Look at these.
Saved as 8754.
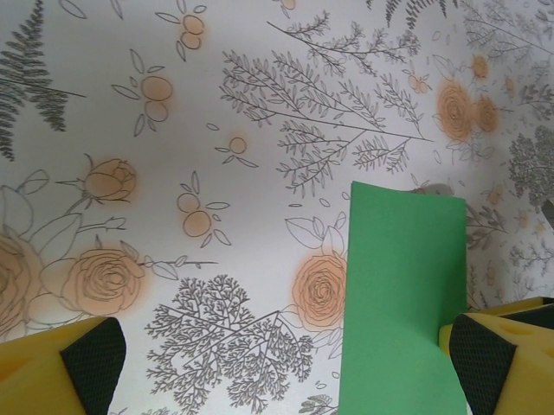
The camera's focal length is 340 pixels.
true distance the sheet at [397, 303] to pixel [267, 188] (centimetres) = 11
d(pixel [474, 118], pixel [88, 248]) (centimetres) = 28
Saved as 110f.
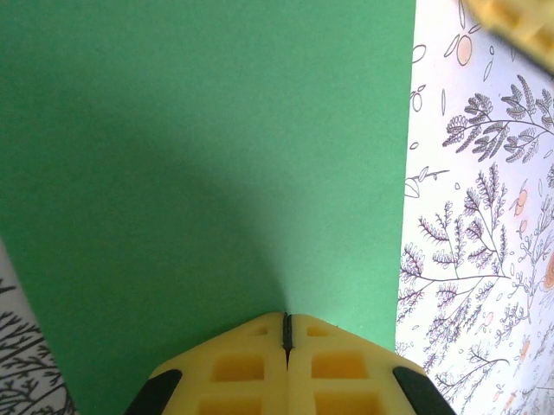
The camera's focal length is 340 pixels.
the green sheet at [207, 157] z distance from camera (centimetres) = 7
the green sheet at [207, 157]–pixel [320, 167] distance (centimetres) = 3
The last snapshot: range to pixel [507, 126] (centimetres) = 14
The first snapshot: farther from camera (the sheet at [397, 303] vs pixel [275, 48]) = sheet at [397, 303]
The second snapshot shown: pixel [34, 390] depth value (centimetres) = 6
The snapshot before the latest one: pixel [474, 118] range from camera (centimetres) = 26
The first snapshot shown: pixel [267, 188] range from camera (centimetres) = 17
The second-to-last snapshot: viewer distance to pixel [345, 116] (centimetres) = 20
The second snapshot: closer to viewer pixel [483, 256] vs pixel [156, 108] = pixel [156, 108]
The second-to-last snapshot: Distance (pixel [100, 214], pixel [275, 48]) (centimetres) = 12
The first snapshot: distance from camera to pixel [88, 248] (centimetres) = 13
